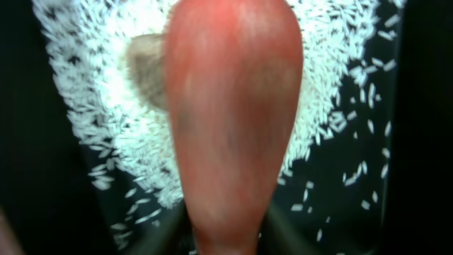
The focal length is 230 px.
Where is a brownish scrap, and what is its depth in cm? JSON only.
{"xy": [144, 67], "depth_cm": 10.9}
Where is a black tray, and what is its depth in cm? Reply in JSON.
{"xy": [362, 156], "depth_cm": 13.2}
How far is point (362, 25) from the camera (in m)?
0.11
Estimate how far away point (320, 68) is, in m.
0.12
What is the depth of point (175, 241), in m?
0.07
